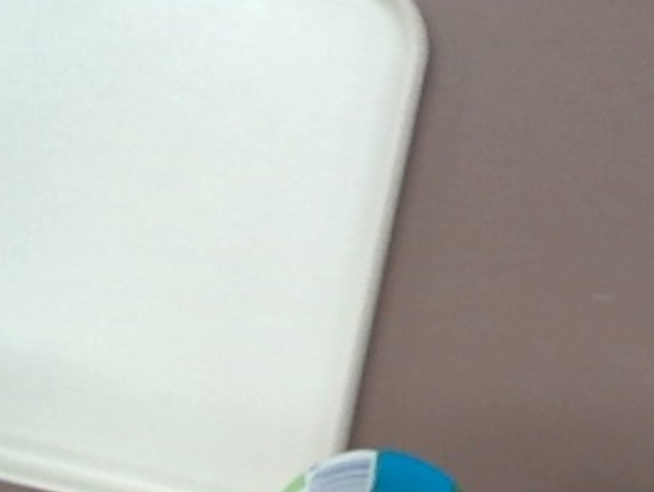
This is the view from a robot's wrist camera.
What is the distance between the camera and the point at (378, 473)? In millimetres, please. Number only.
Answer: 183
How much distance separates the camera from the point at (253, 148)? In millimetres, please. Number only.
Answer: 451
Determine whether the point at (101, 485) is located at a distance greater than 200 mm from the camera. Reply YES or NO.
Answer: YES
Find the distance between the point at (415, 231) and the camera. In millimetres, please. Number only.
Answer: 445
